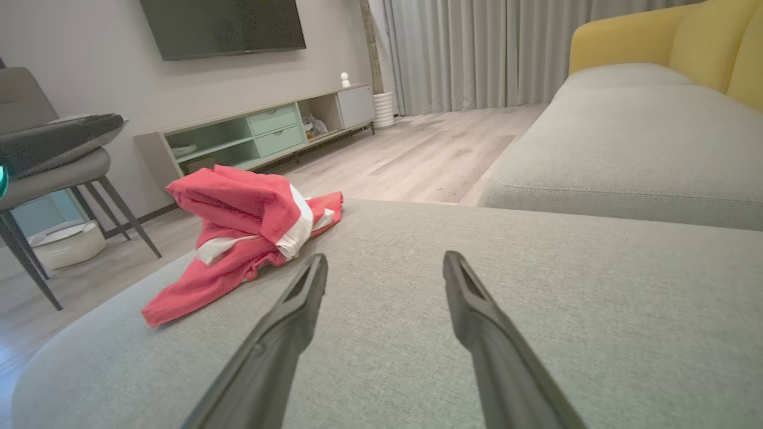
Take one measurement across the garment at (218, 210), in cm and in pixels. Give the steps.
Actual size ≈ 13.9 cm
Edges: (197, 171), (254, 277)
Size in pixels = sqrt((254 - 197)^2 + (277 - 171)^2) = 120 px
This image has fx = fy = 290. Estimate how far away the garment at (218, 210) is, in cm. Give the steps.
Depth = focal length * actual size / size in pixels = 290 * 13.9 / 120 = 33.6 cm
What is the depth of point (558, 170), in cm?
52.4
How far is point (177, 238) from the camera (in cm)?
152.0
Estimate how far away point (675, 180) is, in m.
0.424
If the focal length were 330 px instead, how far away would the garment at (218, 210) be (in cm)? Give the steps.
Depth = focal length * actual size / size in pixels = 330 * 13.9 / 120 = 38.2 cm
